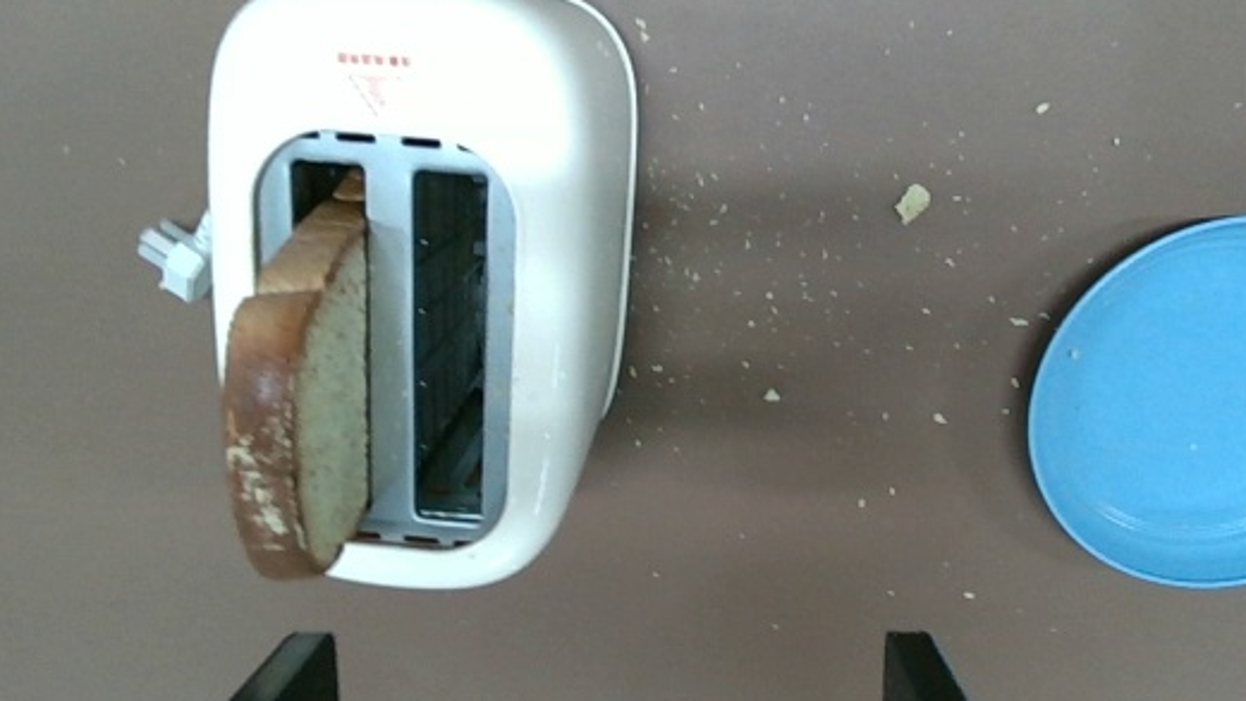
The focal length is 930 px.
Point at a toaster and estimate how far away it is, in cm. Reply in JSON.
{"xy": [465, 87], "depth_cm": 29.4}
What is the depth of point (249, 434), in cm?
25.3
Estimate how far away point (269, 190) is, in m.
0.310
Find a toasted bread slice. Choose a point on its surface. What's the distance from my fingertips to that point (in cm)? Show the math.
Where the fingertips would meet: at (614, 652), depth ≈ 16.4 cm
Toasted bread slice: at (295, 364), depth ≈ 25.5 cm
Ahead = object depth − fingertip depth = 25.5 − 16.4 = 9.1 cm
Right of the fingertips ≈ -9.4 cm
Down from the fingertips ≈ -4.5 cm
Total distance = √(ahead² + right² + down²) = √(9.1² + (-9.4)² + (-4.5)²) = 13.8 cm
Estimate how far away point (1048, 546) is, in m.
0.509
